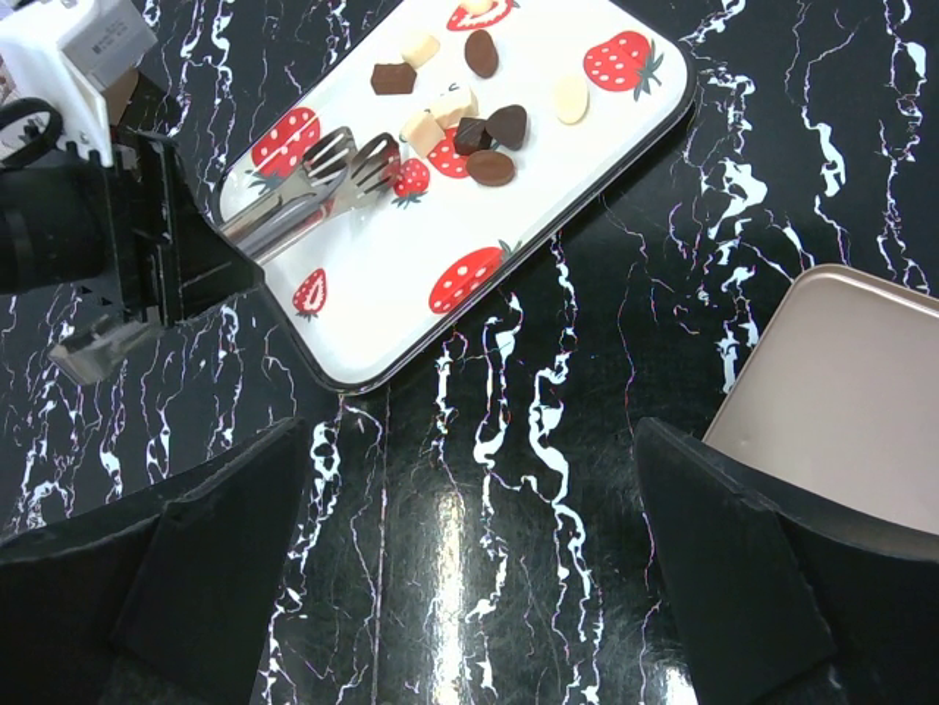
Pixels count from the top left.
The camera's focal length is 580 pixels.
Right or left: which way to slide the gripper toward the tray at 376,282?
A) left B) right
A) left
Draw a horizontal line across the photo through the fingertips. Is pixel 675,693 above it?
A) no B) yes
A) no
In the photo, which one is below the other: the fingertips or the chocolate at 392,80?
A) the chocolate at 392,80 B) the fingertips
B) the fingertips
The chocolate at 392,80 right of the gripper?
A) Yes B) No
B) No
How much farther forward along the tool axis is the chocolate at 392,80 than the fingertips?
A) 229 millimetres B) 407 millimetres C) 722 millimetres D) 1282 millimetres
B) 407 millimetres
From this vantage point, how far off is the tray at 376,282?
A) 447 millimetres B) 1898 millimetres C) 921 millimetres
A) 447 millimetres
